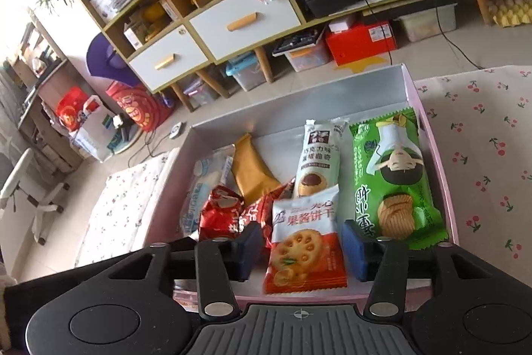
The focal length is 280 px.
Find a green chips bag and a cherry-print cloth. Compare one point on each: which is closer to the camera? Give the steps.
Green chips bag: at (394, 204), depth: about 16.1 cm
Cherry-print cloth: at (518, 132), depth: about 18.9 cm
Depths: 16.1 < 18.9
Answer: green chips bag
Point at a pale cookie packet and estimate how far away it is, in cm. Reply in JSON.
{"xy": [317, 264], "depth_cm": 12.3}
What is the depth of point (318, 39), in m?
0.904
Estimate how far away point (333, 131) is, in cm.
24.2
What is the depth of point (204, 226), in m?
0.218
